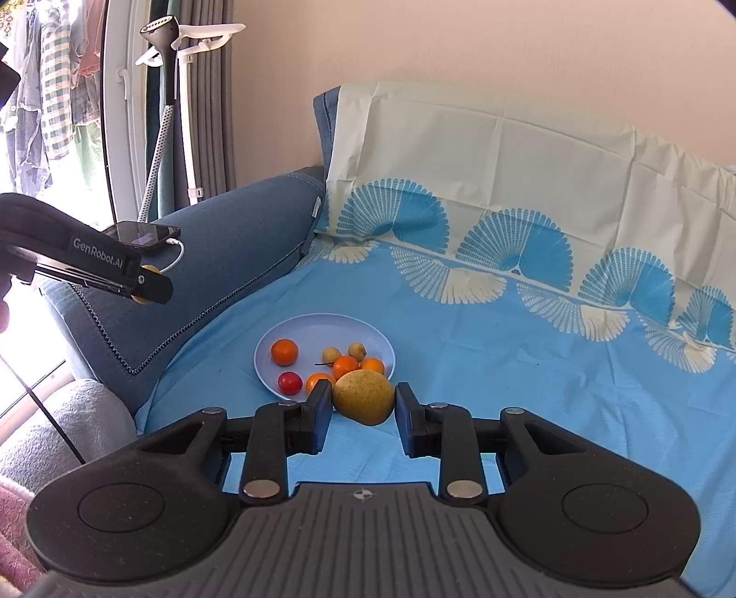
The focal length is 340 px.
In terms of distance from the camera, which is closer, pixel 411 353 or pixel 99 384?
pixel 99 384

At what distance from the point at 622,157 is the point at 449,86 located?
1.376 feet

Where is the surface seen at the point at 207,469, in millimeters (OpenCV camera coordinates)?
(-36, 37, 67)

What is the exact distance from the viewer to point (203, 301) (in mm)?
501

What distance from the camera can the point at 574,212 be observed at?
625mm

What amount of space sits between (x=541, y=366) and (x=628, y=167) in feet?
1.64

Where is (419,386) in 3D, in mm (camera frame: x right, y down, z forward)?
(74, 106, 460)

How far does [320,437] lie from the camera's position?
0.10m

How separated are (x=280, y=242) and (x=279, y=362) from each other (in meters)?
0.30

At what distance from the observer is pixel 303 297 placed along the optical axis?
61.9 cm

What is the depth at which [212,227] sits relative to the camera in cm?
53.0

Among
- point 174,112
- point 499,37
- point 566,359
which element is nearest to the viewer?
point 566,359

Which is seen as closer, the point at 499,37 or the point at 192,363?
the point at 192,363

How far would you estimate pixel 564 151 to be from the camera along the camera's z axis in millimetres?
589

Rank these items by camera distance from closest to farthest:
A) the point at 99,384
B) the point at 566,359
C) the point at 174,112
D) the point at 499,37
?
the point at 99,384, the point at 566,359, the point at 499,37, the point at 174,112

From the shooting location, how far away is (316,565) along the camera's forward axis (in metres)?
0.04

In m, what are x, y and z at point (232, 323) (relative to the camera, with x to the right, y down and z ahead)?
(-0.218, 0.025, 0.539)

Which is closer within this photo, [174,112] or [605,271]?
[605,271]

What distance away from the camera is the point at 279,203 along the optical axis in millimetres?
687

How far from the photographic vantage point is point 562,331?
561 millimetres

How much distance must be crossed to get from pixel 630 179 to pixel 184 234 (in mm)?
881

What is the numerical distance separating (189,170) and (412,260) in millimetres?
666

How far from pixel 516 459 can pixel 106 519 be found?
0.09 m
